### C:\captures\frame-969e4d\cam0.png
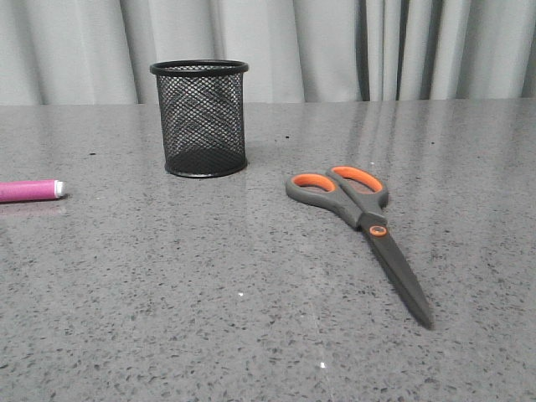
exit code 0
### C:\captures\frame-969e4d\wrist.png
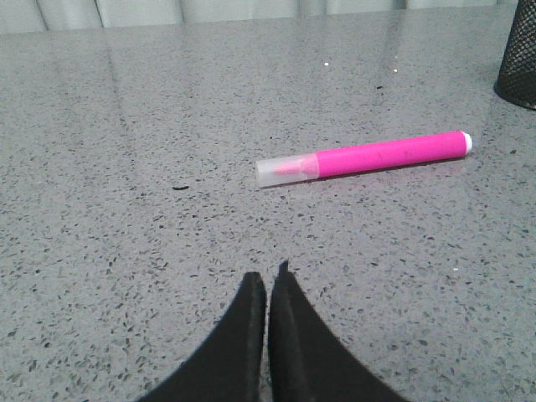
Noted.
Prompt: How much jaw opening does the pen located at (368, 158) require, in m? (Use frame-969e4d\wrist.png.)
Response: about 0.016 meters

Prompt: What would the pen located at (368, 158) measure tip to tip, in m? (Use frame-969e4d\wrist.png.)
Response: about 0.129 meters

